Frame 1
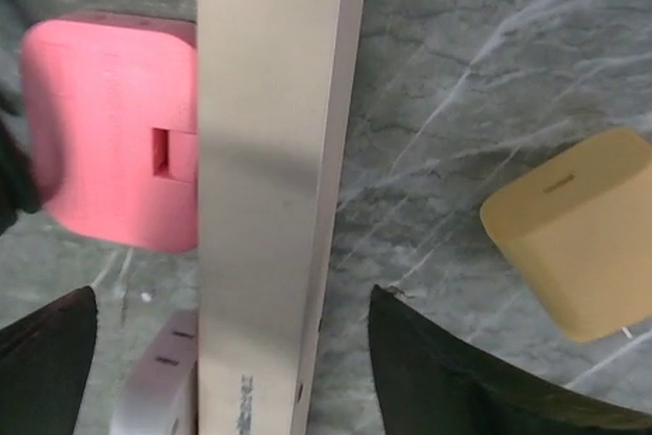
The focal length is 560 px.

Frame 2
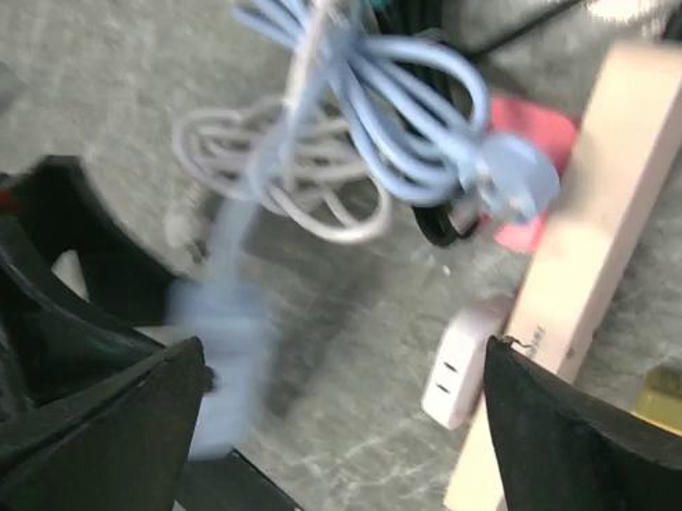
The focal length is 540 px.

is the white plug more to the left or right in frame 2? right
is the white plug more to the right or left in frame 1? left
